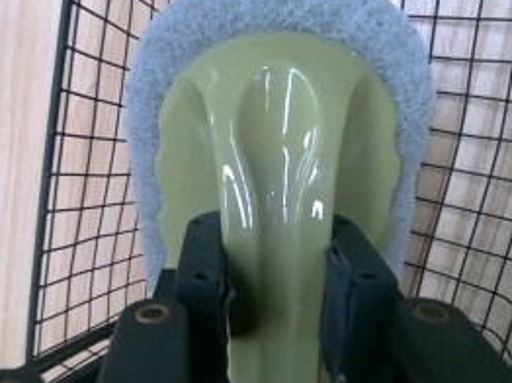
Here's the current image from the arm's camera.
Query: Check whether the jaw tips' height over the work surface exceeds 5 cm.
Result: yes
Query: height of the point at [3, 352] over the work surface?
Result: ~0.0 cm
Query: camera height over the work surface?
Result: ~18.2 cm
